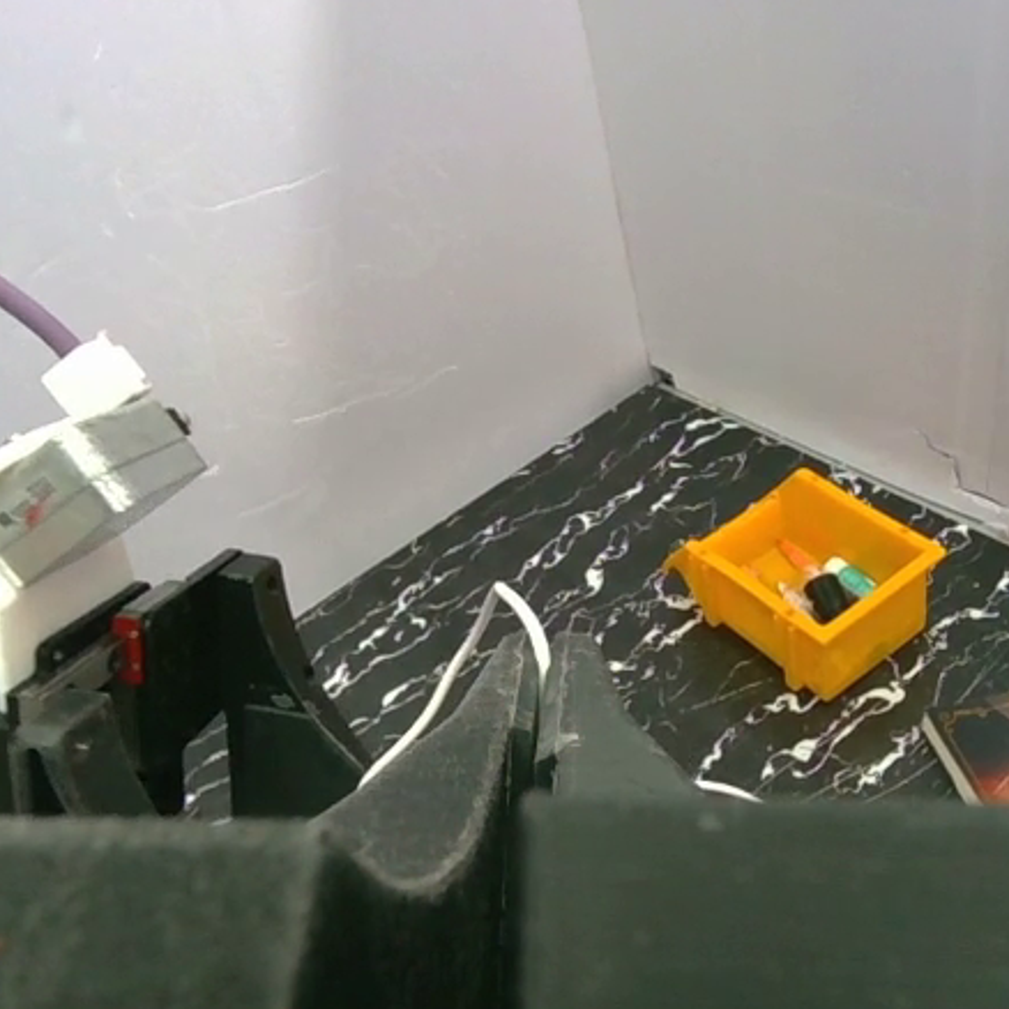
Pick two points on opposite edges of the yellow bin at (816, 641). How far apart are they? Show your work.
Physical size ≈ 13.2 cm
Edges: (754, 646), (866, 506)
Apparent size = √((866 - 754)² + (646 - 506)²) = 179 px
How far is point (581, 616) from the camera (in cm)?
80.8
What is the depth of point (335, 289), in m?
0.819
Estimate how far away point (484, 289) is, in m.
0.911
